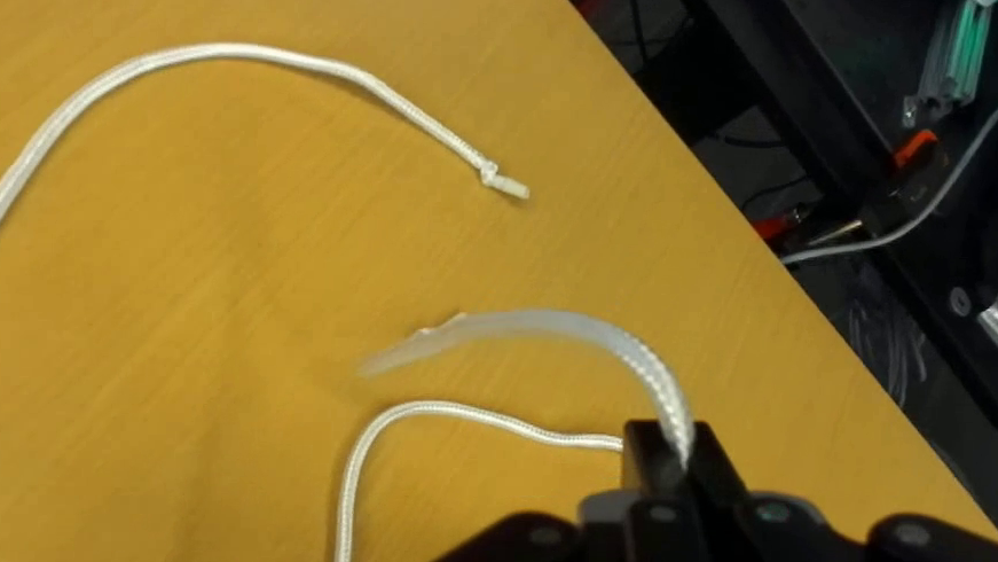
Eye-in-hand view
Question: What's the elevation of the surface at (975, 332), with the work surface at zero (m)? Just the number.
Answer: 0.026

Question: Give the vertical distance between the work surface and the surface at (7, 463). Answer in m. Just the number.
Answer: 0.000

